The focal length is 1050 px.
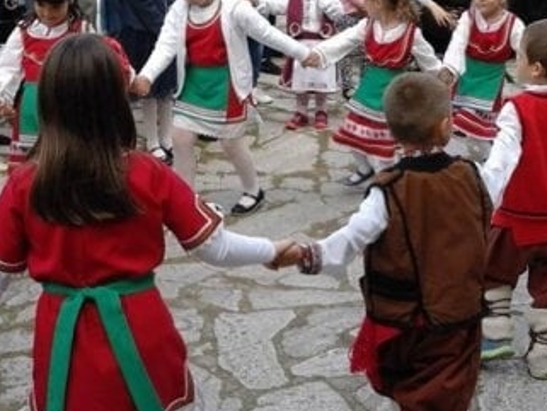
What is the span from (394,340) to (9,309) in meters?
2.02

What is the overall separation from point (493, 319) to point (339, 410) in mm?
686

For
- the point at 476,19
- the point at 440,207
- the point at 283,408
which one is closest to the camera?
the point at 440,207

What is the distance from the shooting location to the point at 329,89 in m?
6.99

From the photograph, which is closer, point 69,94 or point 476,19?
point 69,94

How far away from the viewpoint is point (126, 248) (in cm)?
234

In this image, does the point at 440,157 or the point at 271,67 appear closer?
the point at 440,157

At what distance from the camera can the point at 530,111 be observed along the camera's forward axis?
3554 mm

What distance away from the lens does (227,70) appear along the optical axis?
538 cm

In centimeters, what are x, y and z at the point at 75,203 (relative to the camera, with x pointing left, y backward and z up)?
(43, -226, 0)

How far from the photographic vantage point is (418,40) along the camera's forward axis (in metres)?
5.58

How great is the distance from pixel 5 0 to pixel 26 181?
15.0 feet

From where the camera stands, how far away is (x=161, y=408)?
2.41 metres

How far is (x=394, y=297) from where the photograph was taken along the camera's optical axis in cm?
298

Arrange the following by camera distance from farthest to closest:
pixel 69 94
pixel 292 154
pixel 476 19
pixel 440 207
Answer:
1. pixel 292 154
2. pixel 476 19
3. pixel 440 207
4. pixel 69 94

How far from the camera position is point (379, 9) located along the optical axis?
221 inches

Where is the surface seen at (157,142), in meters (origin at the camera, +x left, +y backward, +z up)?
(0.72, -6.48, 0.39)

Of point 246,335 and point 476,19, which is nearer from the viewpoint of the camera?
point 246,335

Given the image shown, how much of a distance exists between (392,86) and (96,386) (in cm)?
122

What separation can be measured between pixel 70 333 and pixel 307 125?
4951 millimetres

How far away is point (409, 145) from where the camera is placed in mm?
2946

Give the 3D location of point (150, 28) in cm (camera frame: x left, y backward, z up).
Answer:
(74, -622, 106)

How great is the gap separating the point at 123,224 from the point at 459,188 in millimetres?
1016
